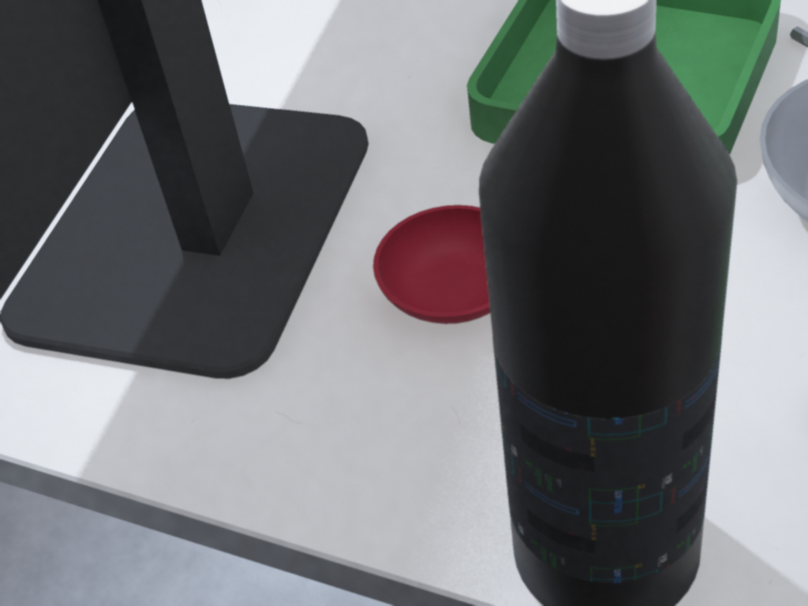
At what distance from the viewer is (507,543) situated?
24.61 inches

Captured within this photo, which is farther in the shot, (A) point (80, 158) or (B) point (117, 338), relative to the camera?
(B) point (117, 338)

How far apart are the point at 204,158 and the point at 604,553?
0.328 m

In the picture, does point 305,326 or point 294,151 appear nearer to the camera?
point 305,326

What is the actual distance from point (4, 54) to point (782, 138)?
438 millimetres

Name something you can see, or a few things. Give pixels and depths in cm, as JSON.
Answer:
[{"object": "bottle", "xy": [607, 312], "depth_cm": 43.4}]

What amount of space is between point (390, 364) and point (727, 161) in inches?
12.05

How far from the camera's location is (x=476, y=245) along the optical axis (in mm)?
755

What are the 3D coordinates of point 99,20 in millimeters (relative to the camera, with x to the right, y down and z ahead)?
(-153, -142, 655)

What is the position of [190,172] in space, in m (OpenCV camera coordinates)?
(-0.118, -0.072, 0.722)

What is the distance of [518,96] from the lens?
2.784ft

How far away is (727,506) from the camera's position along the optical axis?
625mm

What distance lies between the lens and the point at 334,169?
2.656 feet

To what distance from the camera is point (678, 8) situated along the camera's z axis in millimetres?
893

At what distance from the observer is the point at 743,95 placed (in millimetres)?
788

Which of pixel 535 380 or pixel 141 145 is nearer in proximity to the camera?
pixel 535 380

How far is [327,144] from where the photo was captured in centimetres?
82.7

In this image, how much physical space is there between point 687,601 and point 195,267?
0.342 metres
